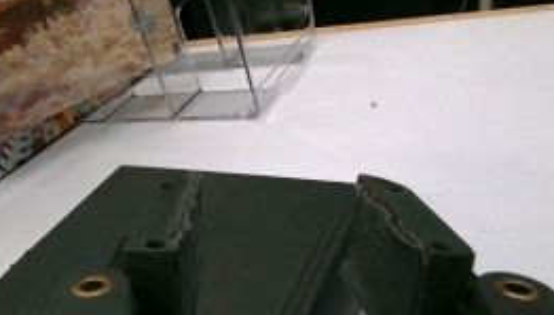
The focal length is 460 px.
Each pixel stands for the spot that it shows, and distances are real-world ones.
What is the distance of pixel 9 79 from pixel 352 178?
0.909 feet

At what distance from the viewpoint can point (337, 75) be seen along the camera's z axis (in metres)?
0.391

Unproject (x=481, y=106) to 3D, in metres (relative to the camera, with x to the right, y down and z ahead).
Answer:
(0.126, -0.031, 0.300)

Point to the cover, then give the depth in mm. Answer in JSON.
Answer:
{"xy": [248, 229], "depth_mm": 189}

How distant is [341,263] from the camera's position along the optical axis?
0.170 m

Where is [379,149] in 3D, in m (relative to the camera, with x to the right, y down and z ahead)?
(0.062, -0.005, 0.286)

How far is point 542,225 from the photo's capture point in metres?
0.208

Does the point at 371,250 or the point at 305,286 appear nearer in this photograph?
the point at 371,250

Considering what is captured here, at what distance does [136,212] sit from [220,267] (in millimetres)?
67

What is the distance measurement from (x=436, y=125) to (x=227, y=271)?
0.180 metres

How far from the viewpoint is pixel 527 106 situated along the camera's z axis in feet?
0.953

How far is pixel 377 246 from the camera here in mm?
90

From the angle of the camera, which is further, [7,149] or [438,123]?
[7,149]

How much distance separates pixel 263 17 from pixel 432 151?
0.189 metres

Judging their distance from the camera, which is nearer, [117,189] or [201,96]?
[117,189]

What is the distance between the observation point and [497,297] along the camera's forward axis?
68mm

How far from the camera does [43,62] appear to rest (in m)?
0.365

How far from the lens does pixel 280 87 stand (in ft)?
1.295
